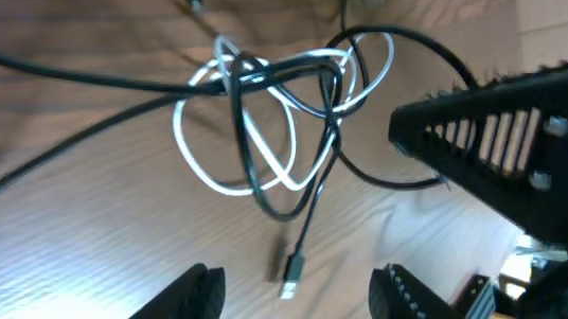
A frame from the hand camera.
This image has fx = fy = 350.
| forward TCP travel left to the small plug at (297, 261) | 5.8 in |
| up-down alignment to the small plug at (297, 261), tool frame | down by 4.9 in |
